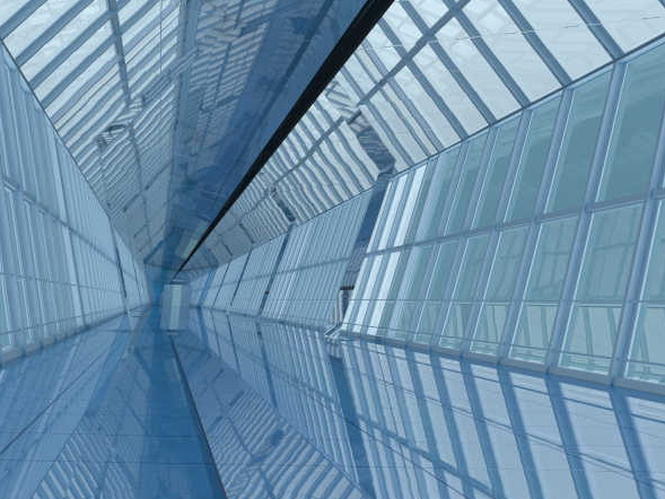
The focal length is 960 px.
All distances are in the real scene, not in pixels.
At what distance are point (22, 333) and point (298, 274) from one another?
31.0m

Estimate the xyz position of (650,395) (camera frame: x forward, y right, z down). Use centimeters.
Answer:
(1071, 328, 142)

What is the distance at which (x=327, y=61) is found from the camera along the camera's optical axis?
12.1 meters

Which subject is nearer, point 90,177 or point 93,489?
point 93,489

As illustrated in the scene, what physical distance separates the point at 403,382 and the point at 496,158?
1093 inches

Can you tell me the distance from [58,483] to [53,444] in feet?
3.73

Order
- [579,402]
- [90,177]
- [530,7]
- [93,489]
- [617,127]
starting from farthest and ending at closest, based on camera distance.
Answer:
1. [617,127]
2. [90,177]
3. [530,7]
4. [579,402]
5. [93,489]

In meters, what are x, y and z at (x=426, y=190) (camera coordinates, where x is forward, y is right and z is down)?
(42.14, 4.02, -2.53)

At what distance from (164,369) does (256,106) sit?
5214mm

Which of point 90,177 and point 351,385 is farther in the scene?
point 90,177

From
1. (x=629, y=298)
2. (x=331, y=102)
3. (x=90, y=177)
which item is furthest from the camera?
(x=90, y=177)

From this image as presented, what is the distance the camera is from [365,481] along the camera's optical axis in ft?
15.6

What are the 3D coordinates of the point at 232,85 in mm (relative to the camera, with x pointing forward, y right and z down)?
(14155, -1496, -2371)

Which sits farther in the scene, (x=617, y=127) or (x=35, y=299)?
(x=617, y=127)

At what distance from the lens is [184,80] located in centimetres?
1462

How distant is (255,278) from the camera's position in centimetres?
6224

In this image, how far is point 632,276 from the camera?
12.2m

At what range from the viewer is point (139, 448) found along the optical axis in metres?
5.45

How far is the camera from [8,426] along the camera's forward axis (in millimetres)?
6101

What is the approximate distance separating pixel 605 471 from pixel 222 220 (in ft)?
106

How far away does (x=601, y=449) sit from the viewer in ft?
20.4

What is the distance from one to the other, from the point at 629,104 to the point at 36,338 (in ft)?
94.0

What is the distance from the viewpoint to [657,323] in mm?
34580
